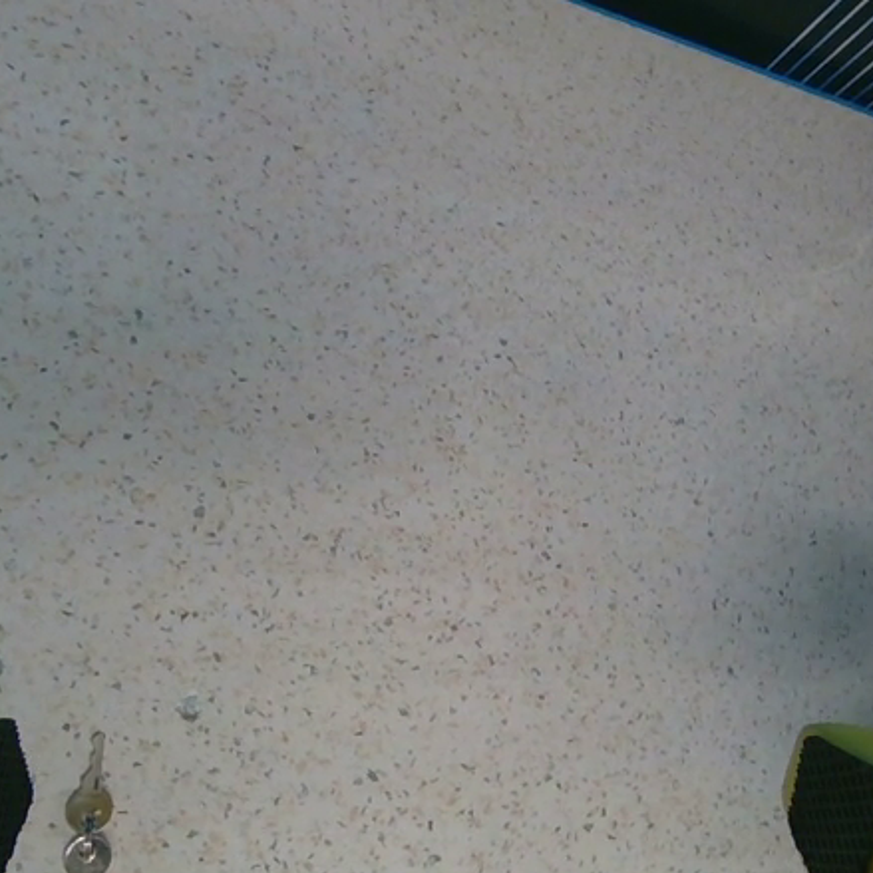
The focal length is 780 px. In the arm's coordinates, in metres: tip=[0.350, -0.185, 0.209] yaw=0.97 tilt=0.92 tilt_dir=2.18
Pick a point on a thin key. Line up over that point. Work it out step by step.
Thin key: at (86, 856)
Spot straight below the gripper: (157, 765)
Gap right in the image ~ -0.019 m
Gap up in the image ~ -0.027 m
Image right, in the arm's axes = (cos(yaw), sin(yaw)) = (cos(0.97), sin(0.97)) = (0.565, 0.825)
Image up, in the arm's axes = (-sin(yaw), cos(yaw)) = (-0.825, 0.565)
Move = gap right * image right + gap up * image up = -0.019 * (0.565, 0.825) + (-0.027) * (-0.825, 0.565) = (0.012, -0.031) m
Goal = tip + move = (0.350, -0.185) + (0.012, -0.031) = (0.362, -0.216) m
Length of the move = sqrt(0.012**2 + (-0.031)**2) = 0.033 m
Lined up before the move (within 0.02 m)? 0.033 >= 0.02, so no
